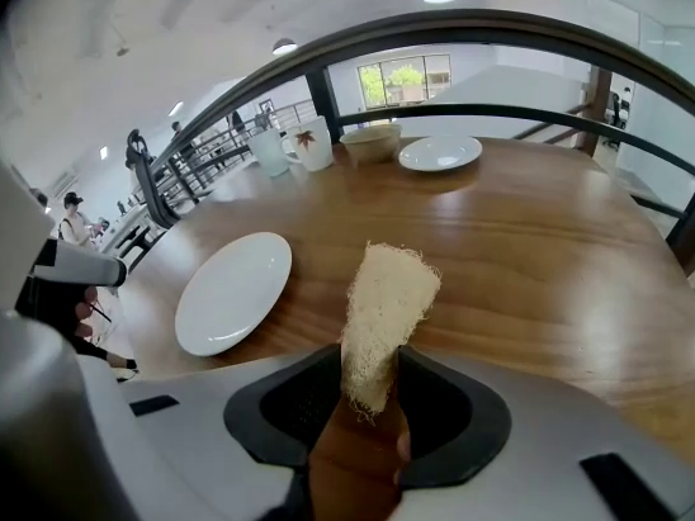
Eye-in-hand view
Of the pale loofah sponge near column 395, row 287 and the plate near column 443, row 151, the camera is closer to the pale loofah sponge.
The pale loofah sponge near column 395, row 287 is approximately 3.7 cm in width.
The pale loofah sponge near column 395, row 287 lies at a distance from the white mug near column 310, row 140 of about 32.3 cm.
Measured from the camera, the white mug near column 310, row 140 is 30.6 cm away.
